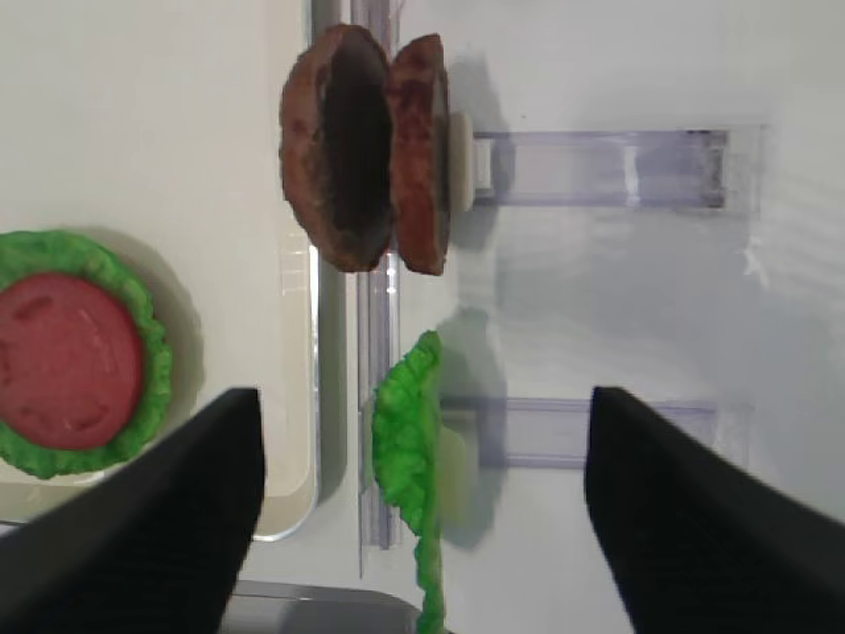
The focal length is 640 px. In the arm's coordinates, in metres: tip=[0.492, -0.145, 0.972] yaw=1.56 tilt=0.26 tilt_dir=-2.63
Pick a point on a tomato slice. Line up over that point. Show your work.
Tomato slice: at (71, 350)
Where the gripper would land: (474, 289)
Offset right in the picture ≈ -0.183 m
Offset up in the picture ≈ -0.028 m
Picture right, in the arm's axes = (cos(yaw), sin(yaw)) = (cos(1.56), sin(1.56)) = (0.011, 1.000)
Picture up, in the arm's axes = (-sin(yaw), cos(yaw)) = (-1.000, 0.011)
Move = offset right · picture right + offset up · picture up = -0.183 · (0.011, 1.000) + (-0.028) · (-1.000, 0.011) = (0.026, -0.183) m
Goal = tip + move = (0.492, -0.145) + (0.026, -0.183) = (0.518, -0.328) m
Distance to move = √(0.026² + (-0.183)²) = 0.185 m
Lined up before the move (within 0.02 m)? 0.185 ≥ 0.02, so no
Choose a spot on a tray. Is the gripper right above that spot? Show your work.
Tray: at (139, 128)
Where the gripper would land: (474, 289)
Offset right in the picture ≈ -0.165 m
Offset up in the picture ≈ 0.075 m
Picture right, in the arm's axes = (cos(yaw), sin(yaw)) = (cos(1.56), sin(1.56)) = (0.011, 1.000)
Picture up, in the arm's axes = (-sin(yaw), cos(yaw)) = (-1.000, 0.011)
Move = offset right · picture right + offset up · picture up = -0.165 · (0.011, 1.000) + 0.075 · (-1.000, 0.011) = (-0.077, -0.164) m
Goal = tip + move = (0.492, -0.145) + (-0.077, -0.164) = (0.415, -0.309) m
Distance to move = √((-0.077)² + (-0.164)²) = 0.181 m
Lined up (within 0.02 m)? 0.181 ≥ 0.02, so no
